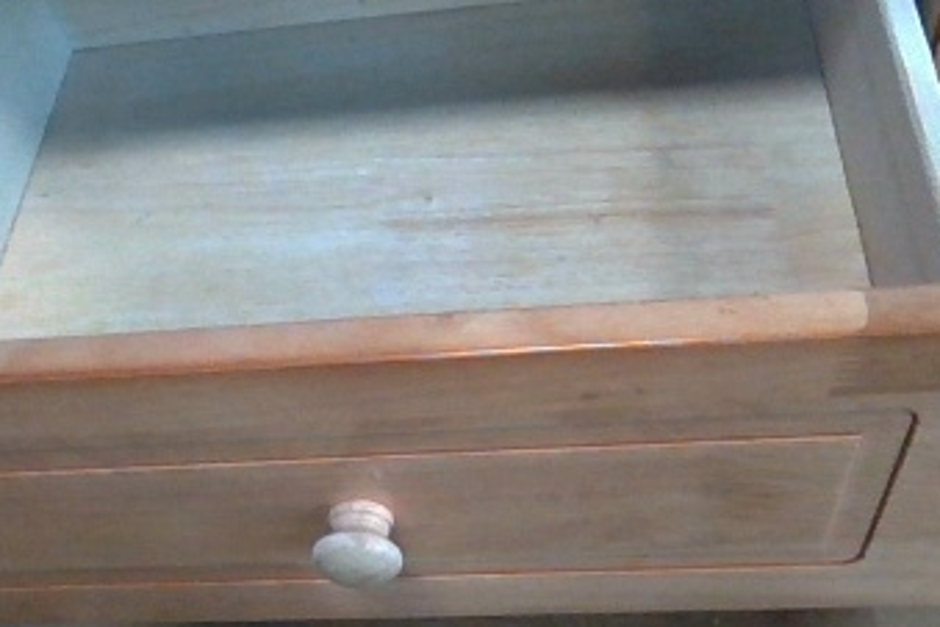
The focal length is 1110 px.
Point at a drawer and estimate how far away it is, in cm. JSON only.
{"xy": [561, 239], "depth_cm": 40.6}
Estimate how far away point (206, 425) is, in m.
0.275
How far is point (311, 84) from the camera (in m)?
0.471
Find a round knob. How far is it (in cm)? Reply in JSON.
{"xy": [356, 553], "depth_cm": 30.1}
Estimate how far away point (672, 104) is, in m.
0.433
